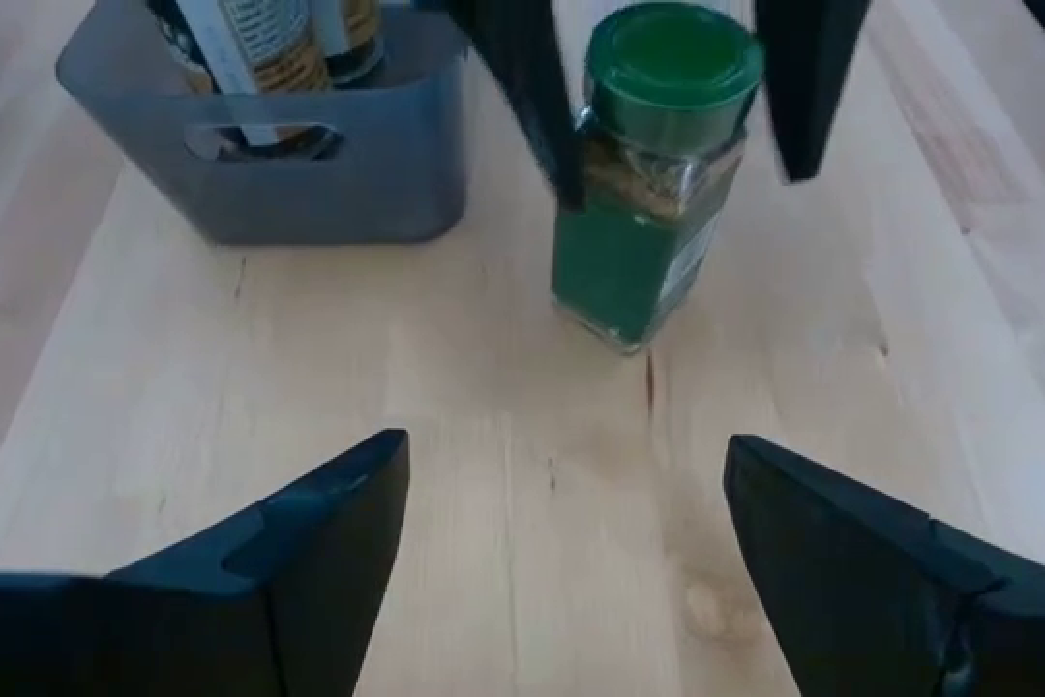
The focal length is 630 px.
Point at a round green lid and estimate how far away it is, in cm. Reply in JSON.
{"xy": [674, 57], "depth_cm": 15.2}
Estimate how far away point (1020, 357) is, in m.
0.225
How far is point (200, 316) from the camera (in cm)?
24.9
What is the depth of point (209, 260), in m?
0.264
